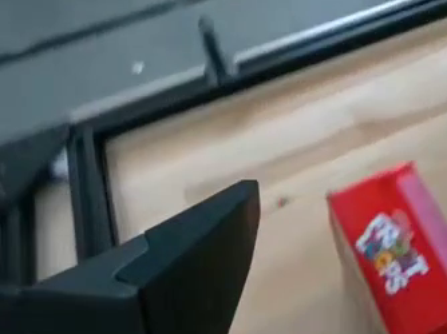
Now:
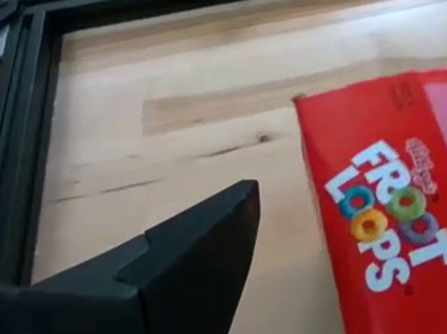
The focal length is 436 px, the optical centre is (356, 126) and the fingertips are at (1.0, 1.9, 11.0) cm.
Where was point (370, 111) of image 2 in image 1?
[371, 197]
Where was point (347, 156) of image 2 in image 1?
[364, 225]
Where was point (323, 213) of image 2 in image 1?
[357, 259]
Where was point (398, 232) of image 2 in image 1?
[398, 261]
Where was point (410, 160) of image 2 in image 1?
[398, 222]
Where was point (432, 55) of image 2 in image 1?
[395, 114]
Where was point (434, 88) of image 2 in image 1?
[403, 179]
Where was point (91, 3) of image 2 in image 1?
[127, 118]
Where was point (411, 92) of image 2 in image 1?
[391, 183]
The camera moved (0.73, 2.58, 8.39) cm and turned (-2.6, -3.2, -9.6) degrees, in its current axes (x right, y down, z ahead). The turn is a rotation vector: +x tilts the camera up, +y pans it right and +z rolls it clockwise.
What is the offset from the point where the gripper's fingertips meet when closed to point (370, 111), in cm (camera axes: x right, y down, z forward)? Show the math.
Match in image 1: (371, 197)
Lens distortion: small
Corrected for the turn = (371, 197) rotated by (2.6, 3.2, 9.6) degrees = (385, 181)
Shift in y = 181 - 111 = 70 px
Pixels from centre = 181 - 126 = 55 px
Depth = (focal length * move down - pixels from centre * move ahead) / shift = (436 * 2.58 - 55 * 8.39) / 70 = (1124.88 - 461.45) / 70 = 663.43 / 70 = 9.5 cm
Right of the camera = (x - centre x) * depth / focal length = (370 - 356) * 9.5 / 436 = 0.3 cm
Down from the camera = (y - centre y) * depth / focal length = (111 - 126) * 9.5 / 436 = -0.3 cm
Offset = (right, down, depth) - fingertips = (0.3, -0.3, 9.5) - (1.0, 1.9, 11.0) = (-0.7, -2.2, -1.5) cm
Is that point where the fingertips would close? no
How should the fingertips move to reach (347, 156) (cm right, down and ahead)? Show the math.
Match in image 1: (364, 225)
Lens distortion: small
Corrected for the turn = (364, 225) rotated by (2.6, 3.2, 9.6) degrees = (373, 207)
Shift in y = 207 - 156 = 51 px
Pixels from centre = 207 - 126 = 81 px
Depth = (focal length * move down - pixels from centre * move ahead) / shift = (436 * 2.58 - 81 * 8.39) / 51 = (1124.88 - 679.59) / 51 = 445.29 / 51 = 8.7 cm
Right of the camera = (x - centre x) * depth / focal length = (347 - 356) * 8.7 / 436 = -0.2 cm
Down from the camera = (y - centre y) * depth / focal length = (156 - 126) * 8.7 / 436 = 0.6 cm
Offset = (right, down, depth) - fingertips = (-0.2, 0.6, 8.7) - (1.0, 1.9, 11.0) = (-1.2, -1.3, -2.3) cm
Is that point where the fingertips would close? no
